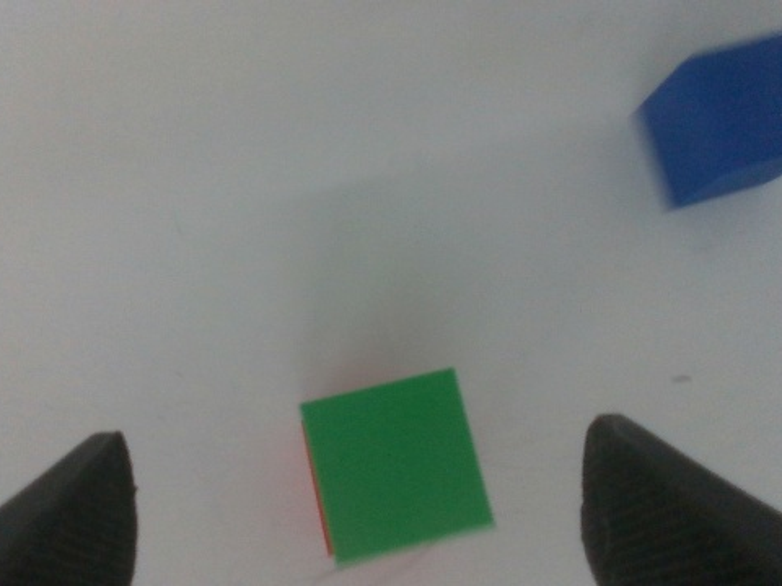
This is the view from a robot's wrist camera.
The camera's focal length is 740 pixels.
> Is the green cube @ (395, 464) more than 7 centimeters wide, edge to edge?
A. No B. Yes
A. No
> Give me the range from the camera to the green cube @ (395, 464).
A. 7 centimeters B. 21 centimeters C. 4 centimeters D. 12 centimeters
B. 21 centimeters
